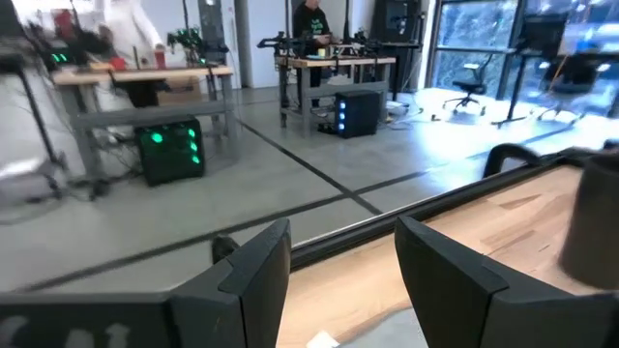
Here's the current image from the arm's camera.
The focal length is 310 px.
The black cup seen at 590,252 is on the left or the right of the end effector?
Right.

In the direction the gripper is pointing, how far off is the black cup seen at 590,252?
19.1 centimeters.

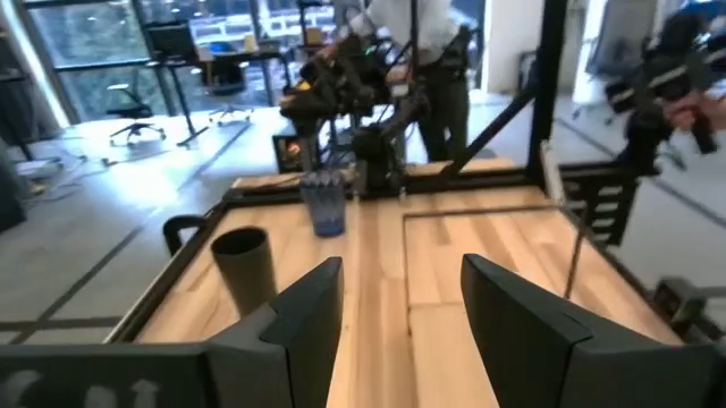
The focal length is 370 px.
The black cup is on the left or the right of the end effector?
Left.

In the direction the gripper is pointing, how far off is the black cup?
32.2 centimeters.

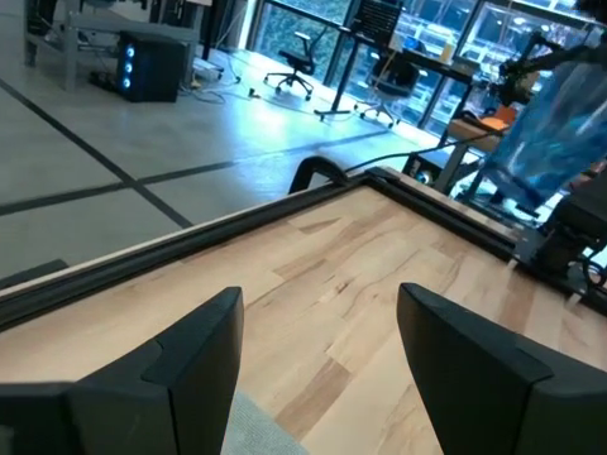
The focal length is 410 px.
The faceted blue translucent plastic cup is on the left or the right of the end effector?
Right.

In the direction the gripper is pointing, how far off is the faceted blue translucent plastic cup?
26.8 centimeters.

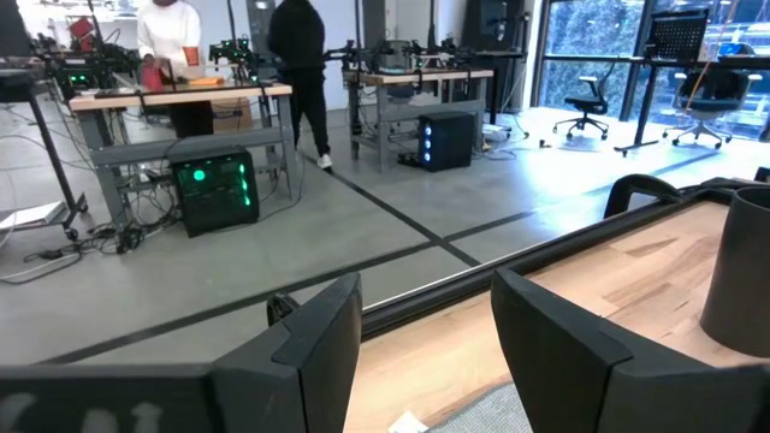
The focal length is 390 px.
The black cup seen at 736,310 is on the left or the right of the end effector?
Right.

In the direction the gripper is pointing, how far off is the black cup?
19.3 centimeters.

